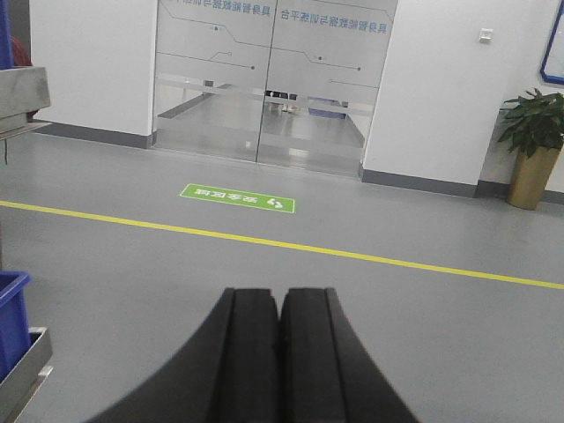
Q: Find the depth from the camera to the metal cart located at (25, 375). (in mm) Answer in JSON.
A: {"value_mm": 880}
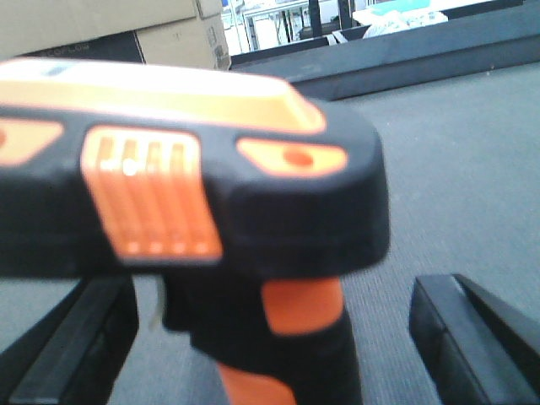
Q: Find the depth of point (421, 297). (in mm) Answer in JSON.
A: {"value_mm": 113}
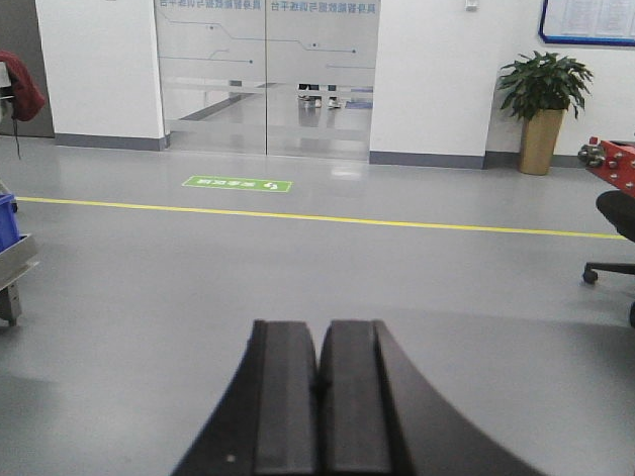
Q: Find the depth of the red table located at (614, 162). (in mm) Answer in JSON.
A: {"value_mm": 1291}
